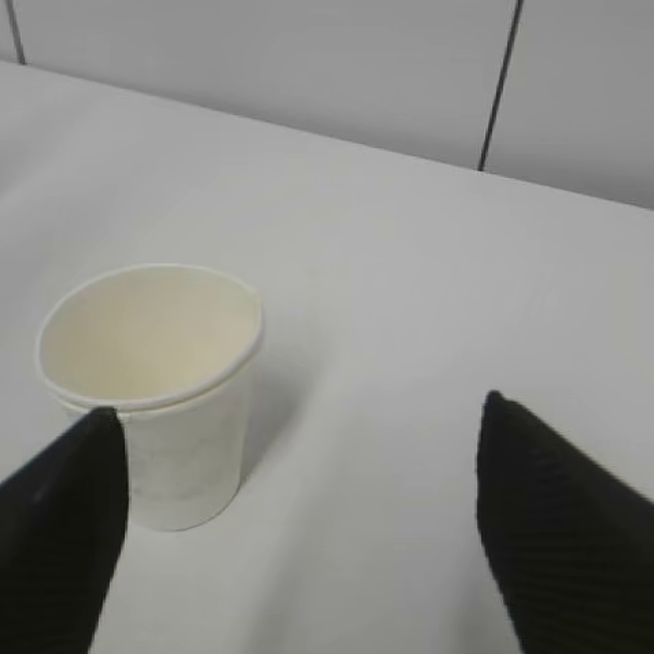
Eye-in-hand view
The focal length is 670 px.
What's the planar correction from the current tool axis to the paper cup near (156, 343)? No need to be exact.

6 centimeters left, 5 centimeters down.

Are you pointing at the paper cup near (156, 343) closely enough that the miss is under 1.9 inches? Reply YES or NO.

NO.

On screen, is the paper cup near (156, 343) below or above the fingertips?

Above.

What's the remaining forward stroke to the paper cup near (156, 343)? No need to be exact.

Approx. 14 centimeters.

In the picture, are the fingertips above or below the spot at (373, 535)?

Above.

